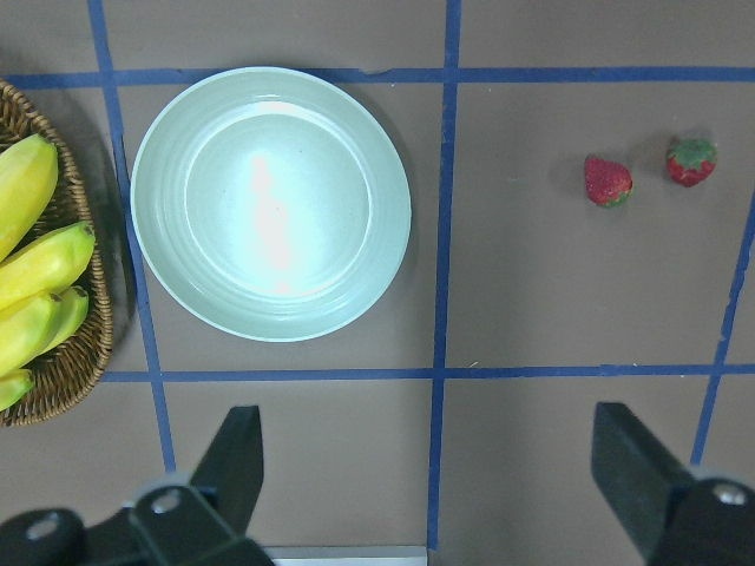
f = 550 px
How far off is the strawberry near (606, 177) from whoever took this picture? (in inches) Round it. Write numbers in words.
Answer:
fifteen inches
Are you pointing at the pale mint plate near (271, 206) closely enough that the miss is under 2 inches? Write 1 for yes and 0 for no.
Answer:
0
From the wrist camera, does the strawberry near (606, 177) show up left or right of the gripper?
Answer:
right
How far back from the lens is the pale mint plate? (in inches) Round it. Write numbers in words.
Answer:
sixteen inches
